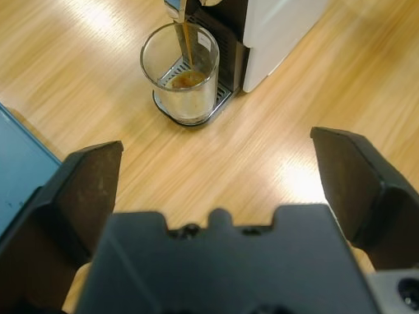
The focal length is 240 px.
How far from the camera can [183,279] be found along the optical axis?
1.81 inches

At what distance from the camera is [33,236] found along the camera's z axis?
7.0cm

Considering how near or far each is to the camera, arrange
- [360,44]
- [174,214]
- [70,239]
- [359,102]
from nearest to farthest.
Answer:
1. [70,239]
2. [174,214]
3. [359,102]
4. [360,44]

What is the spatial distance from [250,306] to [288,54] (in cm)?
36.7

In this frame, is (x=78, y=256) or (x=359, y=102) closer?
(x=78, y=256)

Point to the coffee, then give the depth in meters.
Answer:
(186, 79), 0.303 meters

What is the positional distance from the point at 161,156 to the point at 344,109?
0.251 metres

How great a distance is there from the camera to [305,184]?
0.299 meters

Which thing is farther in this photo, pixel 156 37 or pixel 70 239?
pixel 156 37

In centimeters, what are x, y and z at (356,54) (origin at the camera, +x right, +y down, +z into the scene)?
(21.1, -14.8, 34.7)

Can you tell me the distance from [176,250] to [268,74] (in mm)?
329

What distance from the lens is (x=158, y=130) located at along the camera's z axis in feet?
1.051

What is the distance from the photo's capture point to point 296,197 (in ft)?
0.968

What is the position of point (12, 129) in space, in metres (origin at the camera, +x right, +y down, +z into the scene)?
(-0.258, -0.036, 0.321)

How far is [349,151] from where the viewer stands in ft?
0.302

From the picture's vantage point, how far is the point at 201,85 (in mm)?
228

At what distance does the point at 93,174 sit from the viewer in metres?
0.097

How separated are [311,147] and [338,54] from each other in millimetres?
150
